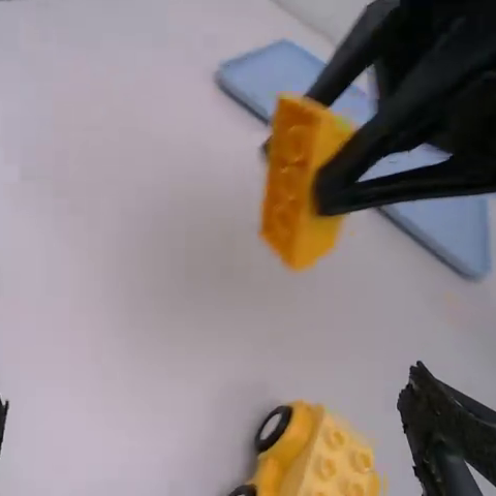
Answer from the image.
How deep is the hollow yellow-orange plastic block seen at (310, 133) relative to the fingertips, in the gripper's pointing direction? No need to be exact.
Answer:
7 centimeters
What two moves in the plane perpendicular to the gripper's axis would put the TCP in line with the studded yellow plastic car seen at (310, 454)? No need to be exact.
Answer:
right 5 centimeters and down 10 centimeters
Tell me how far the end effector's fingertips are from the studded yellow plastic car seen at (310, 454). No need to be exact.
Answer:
12 centimeters
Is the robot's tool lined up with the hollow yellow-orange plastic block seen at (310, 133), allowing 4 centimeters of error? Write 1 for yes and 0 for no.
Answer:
0
